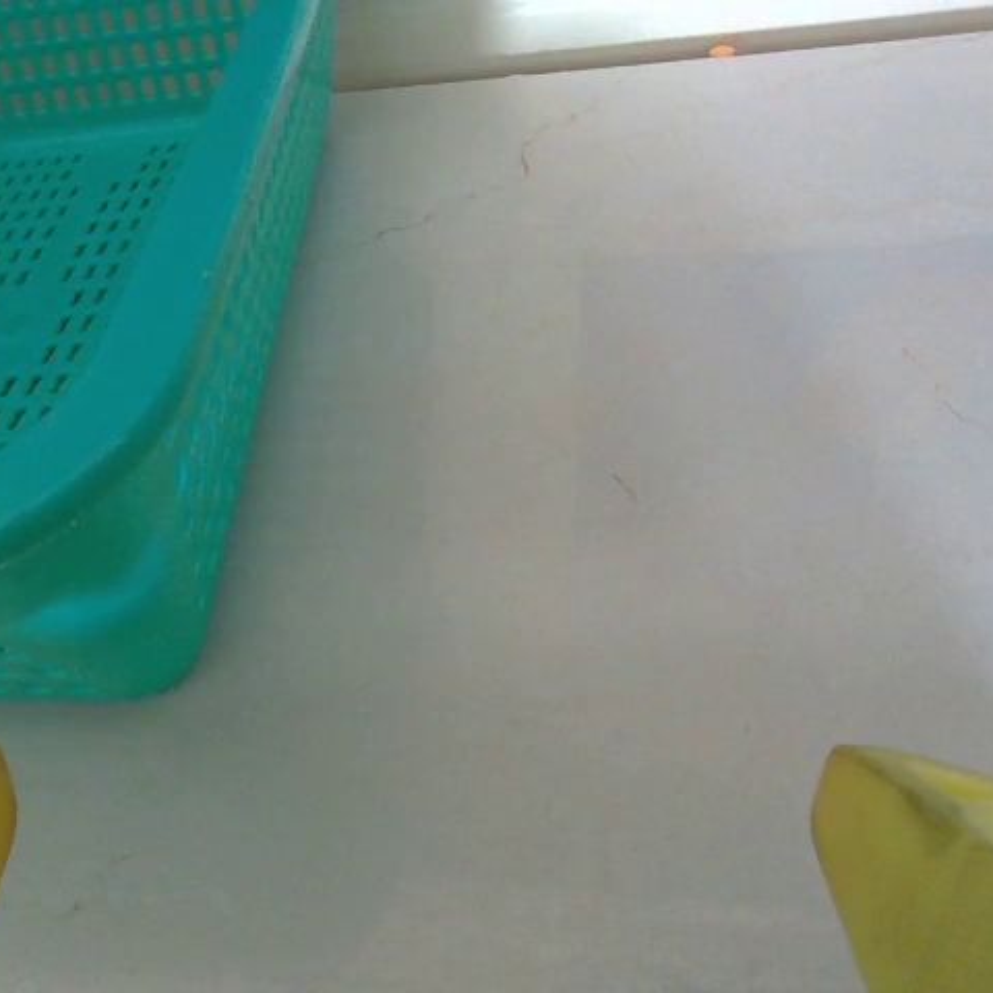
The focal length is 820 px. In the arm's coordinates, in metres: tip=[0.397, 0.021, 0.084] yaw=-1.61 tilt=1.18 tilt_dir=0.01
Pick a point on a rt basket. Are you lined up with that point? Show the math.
Rt basket: pixel (25, 207)
Where the gripper would land, going straight down: (457, 934)
Offset right in the picture: about -0.168 m
Offset up in the picture: about 0.274 m
Picture right, in the arm's axes = (cos(yaw), sin(yaw)) = (cos(-1.61), sin(-1.61)) = (-0.039, -0.999)
Picture up, in the arm's axes = (-sin(yaw), cos(yaw)) = (0.999, -0.039)
Move = offset right * picture right + offset up * picture up = -0.168 * (-0.039, -0.999) + 0.274 * (0.999, -0.039) = (0.280, 0.157) m
Target = tip + move = (0.397, 0.021) + (0.280, 0.157) = (0.677, 0.178) m
Length of the move = sqrt(0.280^2 + 0.157^2) = 0.321 m
Lined up (within 0.02 m)? 0.321 >= 0.02, so no
